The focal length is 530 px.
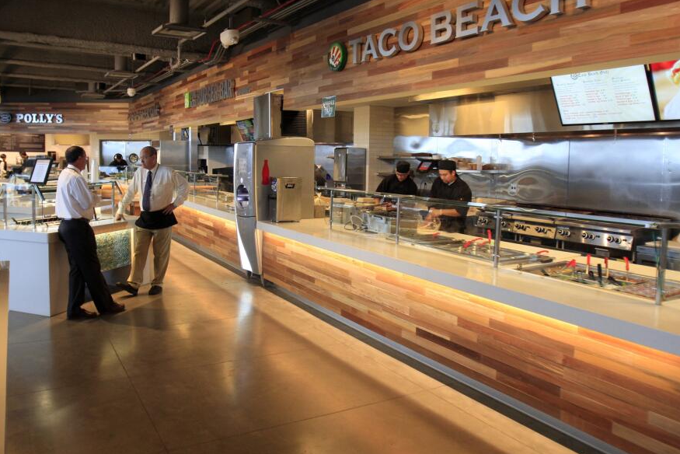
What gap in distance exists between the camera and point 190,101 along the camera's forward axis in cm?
1213

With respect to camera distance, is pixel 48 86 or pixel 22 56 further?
pixel 48 86

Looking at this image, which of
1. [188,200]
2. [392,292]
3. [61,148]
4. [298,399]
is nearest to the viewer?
[298,399]

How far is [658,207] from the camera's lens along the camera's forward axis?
5599 millimetres

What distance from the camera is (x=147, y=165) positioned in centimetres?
599

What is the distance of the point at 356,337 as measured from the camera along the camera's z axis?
5072 mm

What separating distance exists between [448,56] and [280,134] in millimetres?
3088

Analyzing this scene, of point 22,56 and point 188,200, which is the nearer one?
point 188,200

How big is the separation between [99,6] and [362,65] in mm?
4959

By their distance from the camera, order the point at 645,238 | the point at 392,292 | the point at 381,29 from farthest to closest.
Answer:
the point at 381,29 → the point at 392,292 → the point at 645,238

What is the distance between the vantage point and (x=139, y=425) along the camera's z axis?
3312mm

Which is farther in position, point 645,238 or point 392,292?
point 392,292

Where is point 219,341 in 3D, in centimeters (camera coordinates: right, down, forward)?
(-110, 104, 482)

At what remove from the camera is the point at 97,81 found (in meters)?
15.0

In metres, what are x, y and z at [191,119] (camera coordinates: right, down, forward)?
(-3.53, -2.55, 12.24)

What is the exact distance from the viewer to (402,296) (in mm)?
4502

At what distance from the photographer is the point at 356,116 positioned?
23.3 feet

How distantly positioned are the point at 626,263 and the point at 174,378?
318cm

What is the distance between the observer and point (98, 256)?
228 inches

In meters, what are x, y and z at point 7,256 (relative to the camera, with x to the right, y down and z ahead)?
(-3.42, 0.31, 5.25)

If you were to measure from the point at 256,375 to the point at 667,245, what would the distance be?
2854 mm

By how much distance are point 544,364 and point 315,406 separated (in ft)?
4.92

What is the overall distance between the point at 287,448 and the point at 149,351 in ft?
6.19
